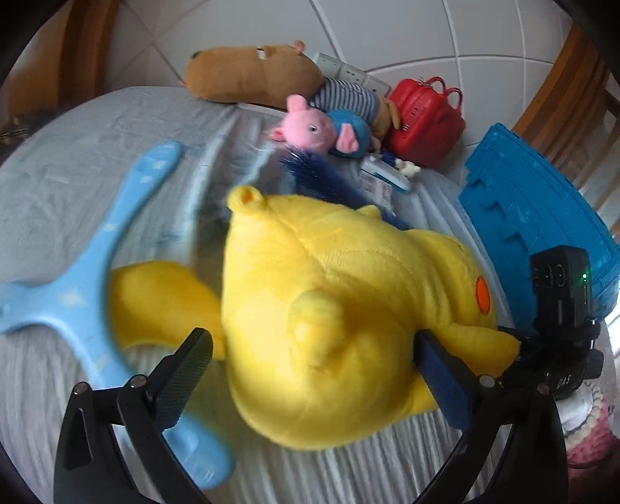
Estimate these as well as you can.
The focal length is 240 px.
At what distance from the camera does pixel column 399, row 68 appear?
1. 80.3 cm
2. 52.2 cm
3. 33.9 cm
2. 52.2 cm
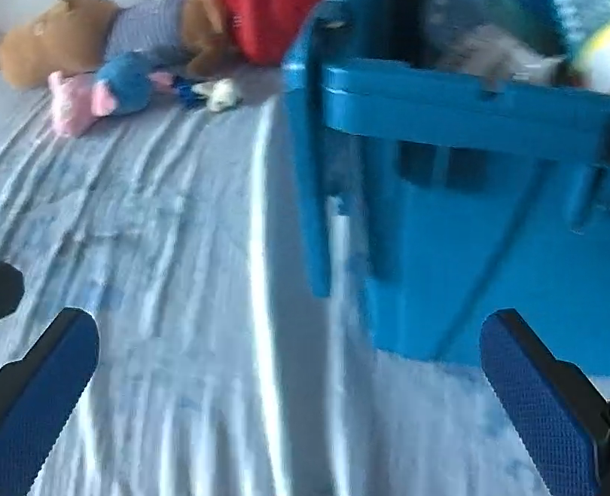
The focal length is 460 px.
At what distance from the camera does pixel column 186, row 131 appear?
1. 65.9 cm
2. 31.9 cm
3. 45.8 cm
1. 65.9 cm
